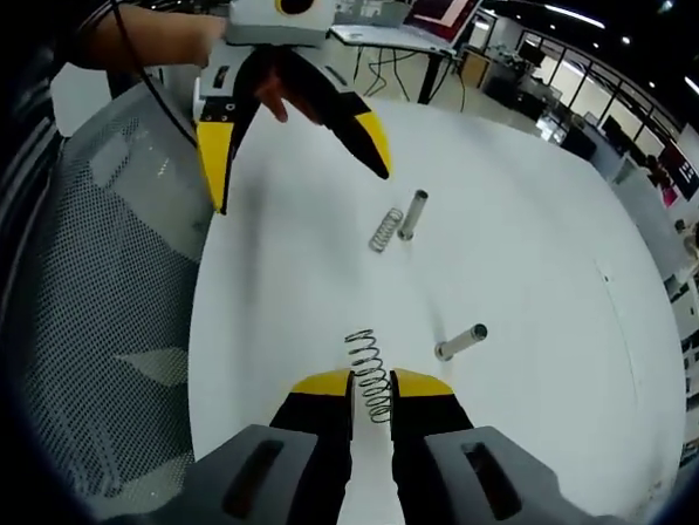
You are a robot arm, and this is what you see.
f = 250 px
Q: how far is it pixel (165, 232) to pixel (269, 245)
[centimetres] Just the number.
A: 15.2
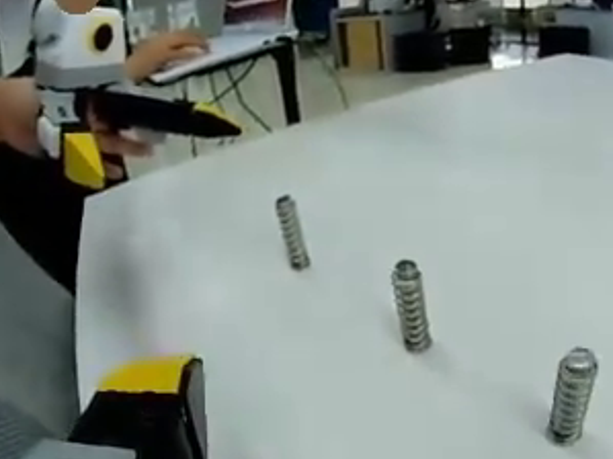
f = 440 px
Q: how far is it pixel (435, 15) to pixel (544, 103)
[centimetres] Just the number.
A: 505.5
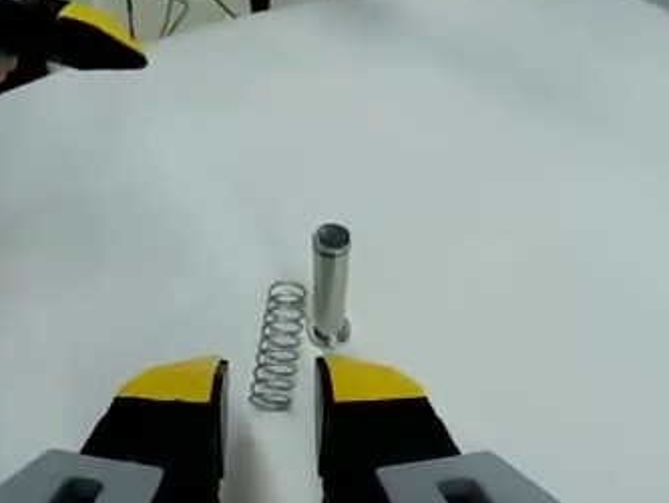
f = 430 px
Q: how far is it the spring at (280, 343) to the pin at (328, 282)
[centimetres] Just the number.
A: 4.3
